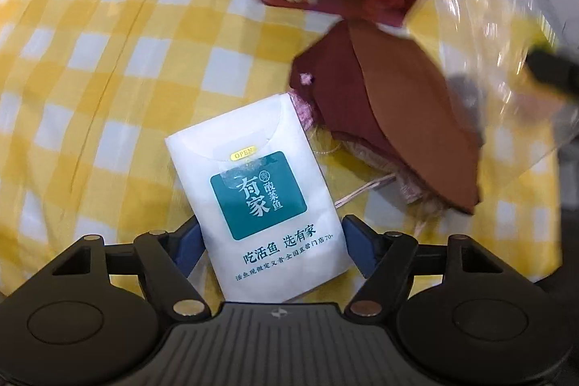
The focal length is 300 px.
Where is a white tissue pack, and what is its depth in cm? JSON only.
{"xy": [261, 198], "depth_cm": 13.0}
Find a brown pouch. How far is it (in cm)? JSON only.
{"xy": [390, 104], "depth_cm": 14.8}
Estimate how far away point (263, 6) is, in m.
0.199
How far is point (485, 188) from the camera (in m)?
0.186
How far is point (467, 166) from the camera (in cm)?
14.3
